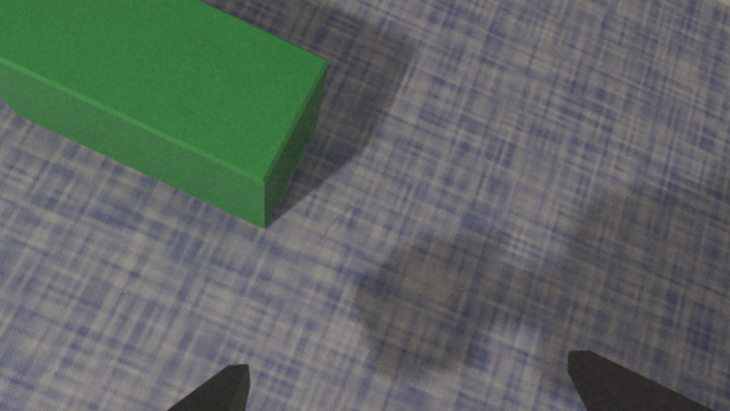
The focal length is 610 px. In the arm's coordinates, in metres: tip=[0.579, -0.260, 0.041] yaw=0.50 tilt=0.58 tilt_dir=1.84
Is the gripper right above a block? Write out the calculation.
Block: pixel (167, 93)
Where the gripper would land: (371, 371)
Error right in the image ≈ -0.063 m
Error up in the image ≈ 0.076 m
Image right, in the arm's axes = (cos(yaw), sin(yaw)) = (cos(0.50), sin(0.50)) = (0.878, 0.479)
Image up, in the arm's axes = (-sin(yaw), cos(yaw)) = (-0.479, 0.878)
Move = error right * image right + error up * image up = -0.063 * (0.878, 0.479) + 0.076 * (-0.479, 0.878) = (-0.092, 0.037) m
New position = tip + move = (0.579, -0.260) + (-0.092, 0.037) = (0.487, -0.223) m
Length of the move = sqrt((-0.092)^2 + 0.037^2) = 0.099 m
Lined up (within 0.02 m)? 0.099 >= 0.02, so no
